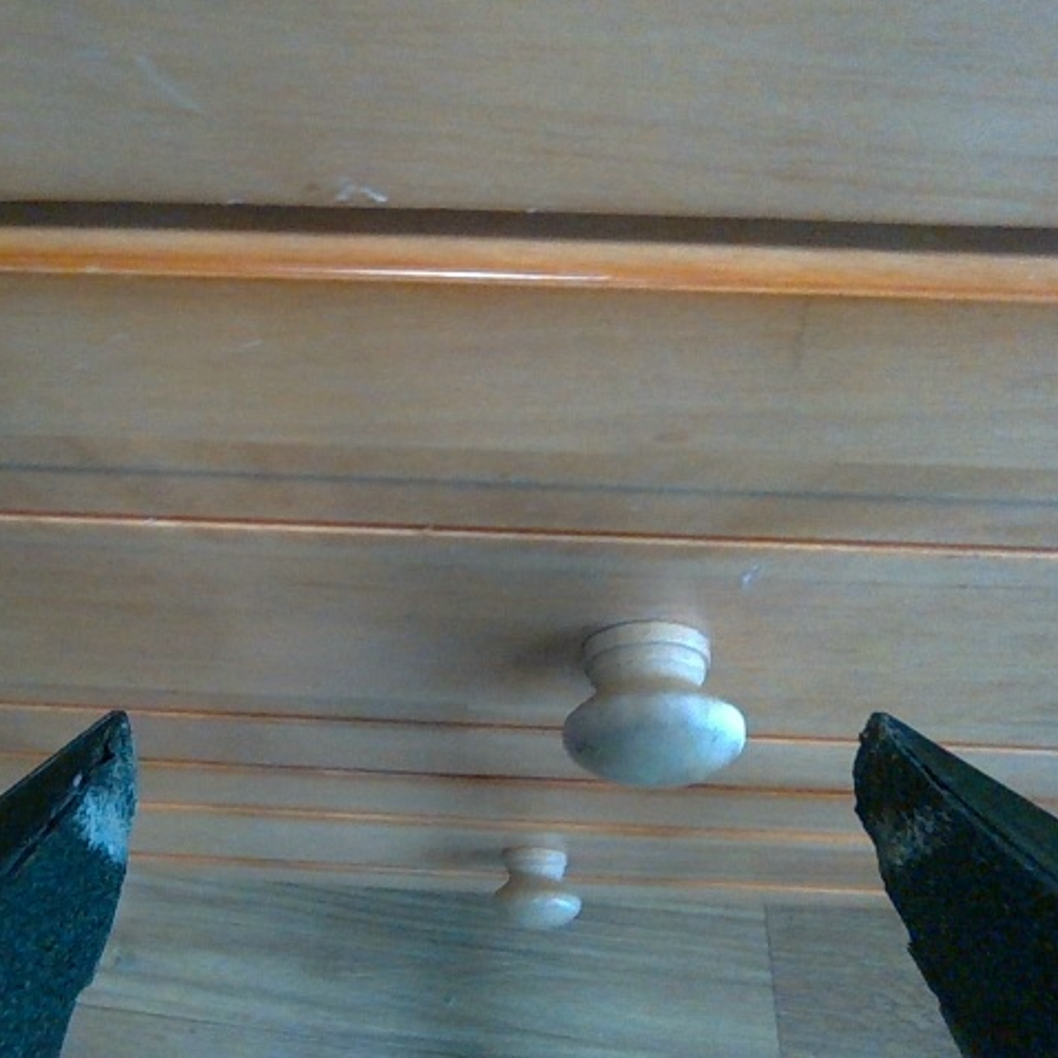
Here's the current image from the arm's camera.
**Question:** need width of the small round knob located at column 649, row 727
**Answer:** 0.019 m

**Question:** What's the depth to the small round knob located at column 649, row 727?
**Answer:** 0.115 m

